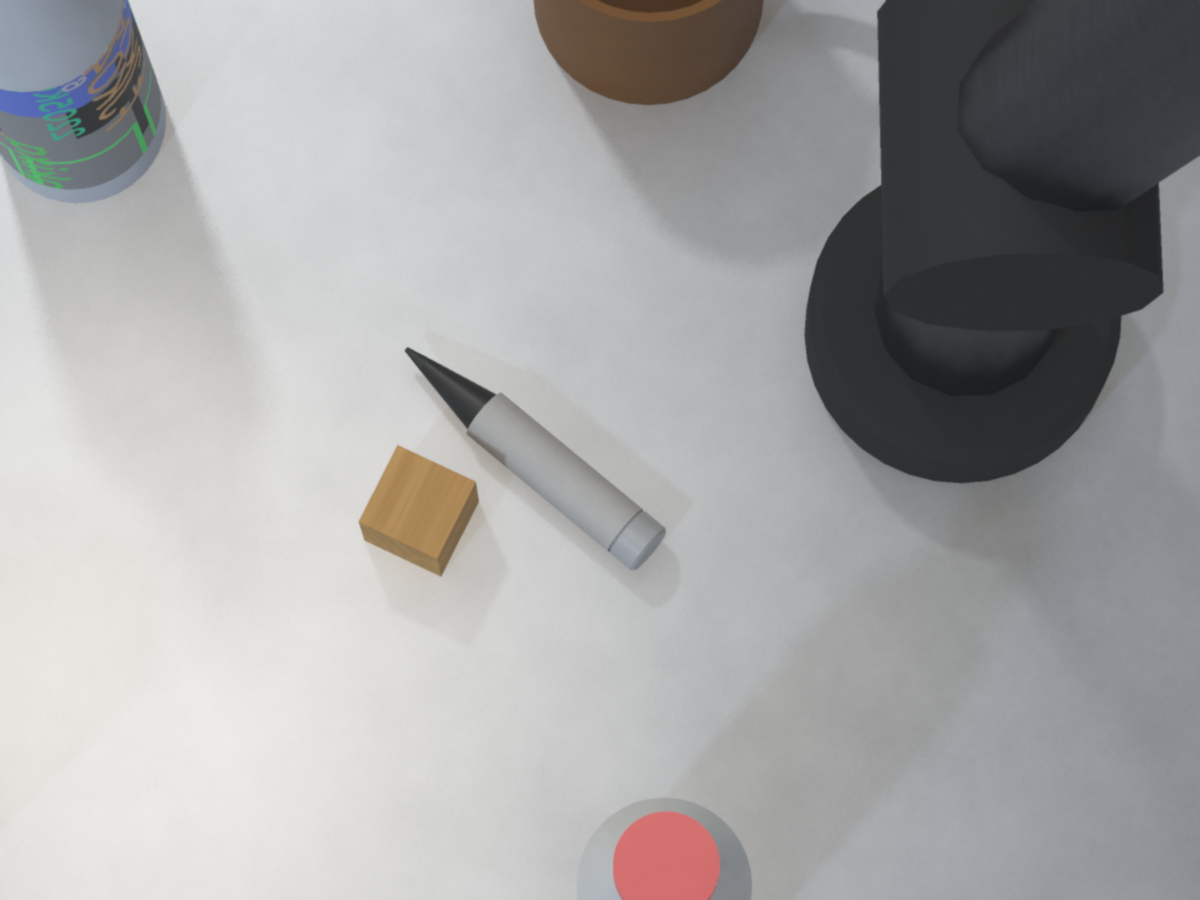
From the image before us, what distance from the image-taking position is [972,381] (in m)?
1.15

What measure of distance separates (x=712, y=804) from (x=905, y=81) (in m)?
0.28

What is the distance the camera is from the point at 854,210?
3.880ft

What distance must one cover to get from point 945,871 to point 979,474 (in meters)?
0.13

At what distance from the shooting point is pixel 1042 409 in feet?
3.82

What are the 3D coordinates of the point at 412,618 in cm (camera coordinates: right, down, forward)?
(-6.1, 5.5, 118.4)

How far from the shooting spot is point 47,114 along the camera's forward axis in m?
1.13

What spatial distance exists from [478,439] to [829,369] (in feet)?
0.38

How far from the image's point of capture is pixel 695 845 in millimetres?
1016

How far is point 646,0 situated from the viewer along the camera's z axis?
4.038 feet

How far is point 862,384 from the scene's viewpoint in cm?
116.6

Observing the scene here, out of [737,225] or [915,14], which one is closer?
[915,14]

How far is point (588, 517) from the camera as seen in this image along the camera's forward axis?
1.18 meters

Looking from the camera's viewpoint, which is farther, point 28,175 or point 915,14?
point 28,175

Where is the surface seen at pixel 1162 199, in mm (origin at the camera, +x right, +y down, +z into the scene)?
(189, -84, 1217)

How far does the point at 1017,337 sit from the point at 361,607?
0.777 ft

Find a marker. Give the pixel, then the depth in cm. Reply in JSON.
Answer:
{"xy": [547, 465], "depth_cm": 117.8}

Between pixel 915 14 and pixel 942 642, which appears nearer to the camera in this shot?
pixel 915 14
